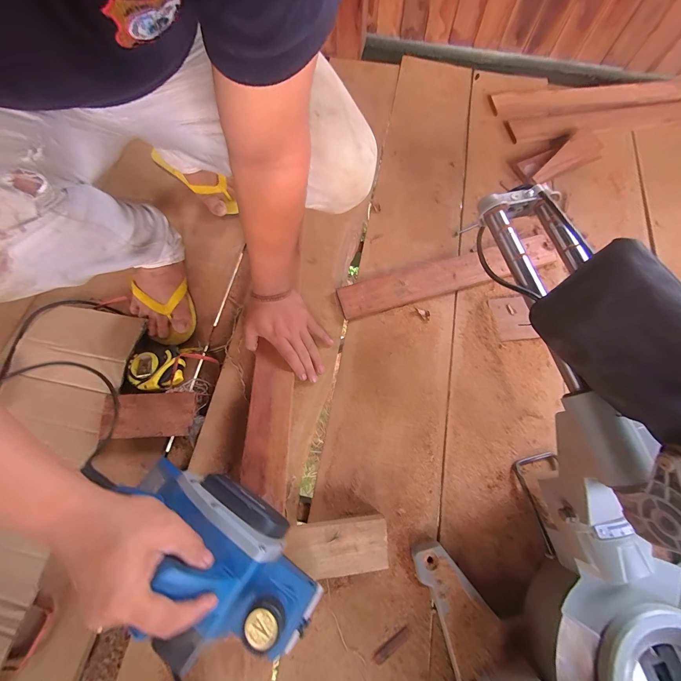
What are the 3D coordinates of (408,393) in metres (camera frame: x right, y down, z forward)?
(0.116, 0.090, 0.515)

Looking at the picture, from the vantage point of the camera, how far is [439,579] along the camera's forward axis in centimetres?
40.7

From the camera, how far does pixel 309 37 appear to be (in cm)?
21.6

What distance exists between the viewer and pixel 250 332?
50.2 centimetres

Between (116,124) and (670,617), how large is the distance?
2.801ft

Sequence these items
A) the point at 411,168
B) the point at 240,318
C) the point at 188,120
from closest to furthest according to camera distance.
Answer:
the point at 188,120
the point at 240,318
the point at 411,168

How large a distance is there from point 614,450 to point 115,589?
1.485 ft

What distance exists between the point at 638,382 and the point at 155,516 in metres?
0.438

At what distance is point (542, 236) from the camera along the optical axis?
60.8 cm

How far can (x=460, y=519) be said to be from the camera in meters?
0.450

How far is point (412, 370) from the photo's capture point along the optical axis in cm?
52.7

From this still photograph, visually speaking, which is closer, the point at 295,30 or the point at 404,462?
the point at 295,30

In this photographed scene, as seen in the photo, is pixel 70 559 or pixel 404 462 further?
pixel 404 462

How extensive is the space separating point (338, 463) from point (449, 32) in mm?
1078

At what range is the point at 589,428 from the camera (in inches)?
12.41

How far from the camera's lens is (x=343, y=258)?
60.7 cm

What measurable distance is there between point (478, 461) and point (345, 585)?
0.264 meters

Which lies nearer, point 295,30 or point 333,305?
point 295,30

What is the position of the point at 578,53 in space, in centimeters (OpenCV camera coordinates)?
(60.5, -72.8, 77.0)

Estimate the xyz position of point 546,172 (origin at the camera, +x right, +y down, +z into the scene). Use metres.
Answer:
(0.440, -0.360, 0.648)

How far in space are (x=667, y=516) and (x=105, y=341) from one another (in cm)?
73.2

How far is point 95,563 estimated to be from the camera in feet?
0.777

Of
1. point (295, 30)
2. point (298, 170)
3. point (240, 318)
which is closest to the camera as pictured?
point (295, 30)
